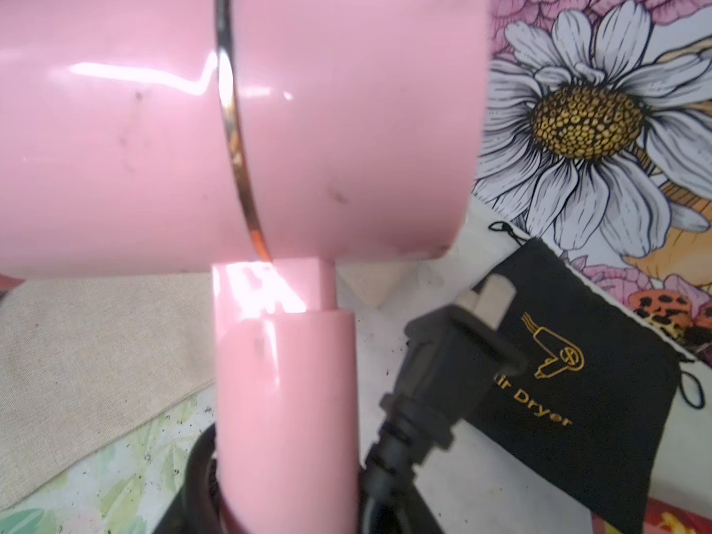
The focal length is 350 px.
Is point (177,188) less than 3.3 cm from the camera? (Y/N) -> N.
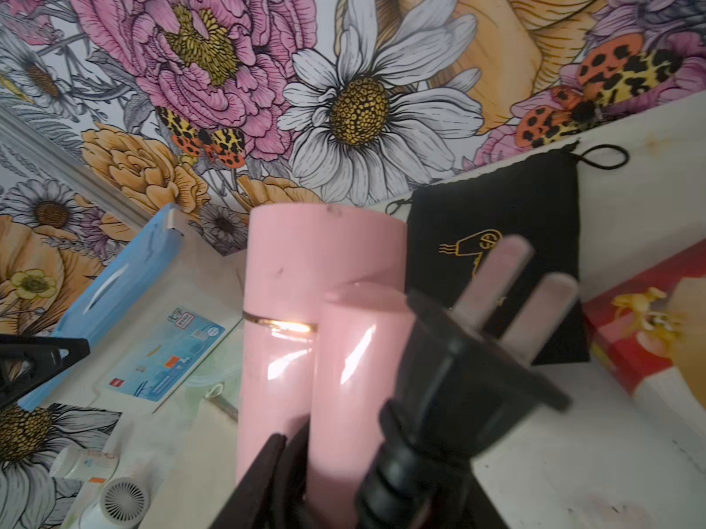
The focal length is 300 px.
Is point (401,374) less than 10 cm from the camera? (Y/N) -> Y.
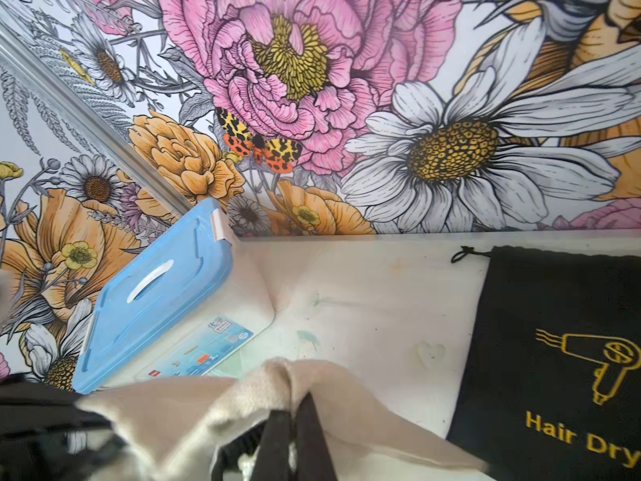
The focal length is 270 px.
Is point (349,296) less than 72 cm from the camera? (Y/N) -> Y.
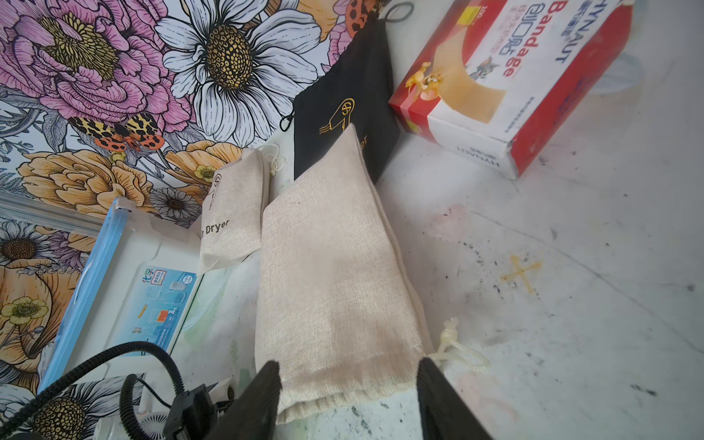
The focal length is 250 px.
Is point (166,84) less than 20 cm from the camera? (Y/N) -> N.
